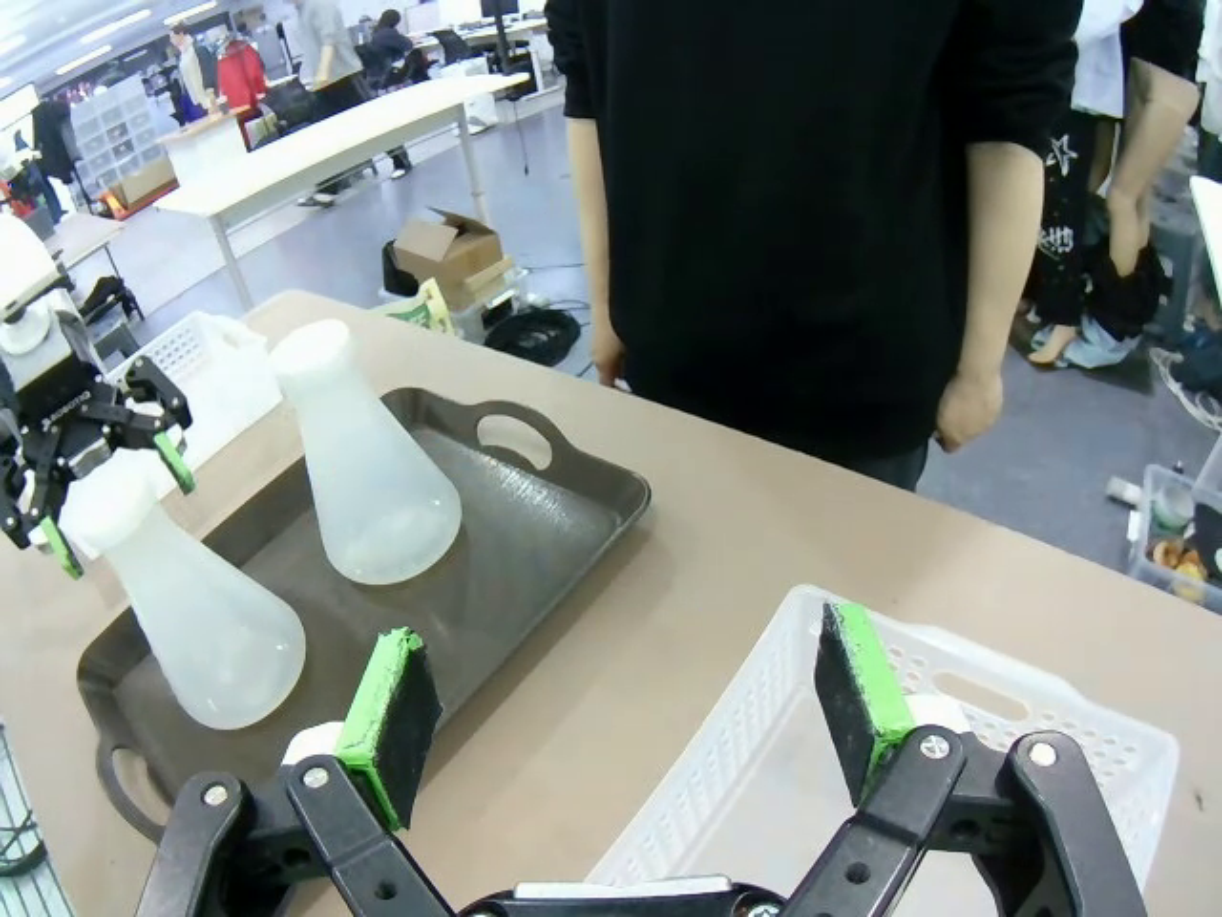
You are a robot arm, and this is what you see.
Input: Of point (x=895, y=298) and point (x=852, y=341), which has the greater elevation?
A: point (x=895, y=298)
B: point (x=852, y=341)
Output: A
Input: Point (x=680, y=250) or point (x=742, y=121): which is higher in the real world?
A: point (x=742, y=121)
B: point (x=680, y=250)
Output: A
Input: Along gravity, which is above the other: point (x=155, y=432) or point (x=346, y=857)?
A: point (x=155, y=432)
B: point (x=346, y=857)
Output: B
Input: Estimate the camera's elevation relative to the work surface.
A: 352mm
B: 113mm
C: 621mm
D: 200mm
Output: A
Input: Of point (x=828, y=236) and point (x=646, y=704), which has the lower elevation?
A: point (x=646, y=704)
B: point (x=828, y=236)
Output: A
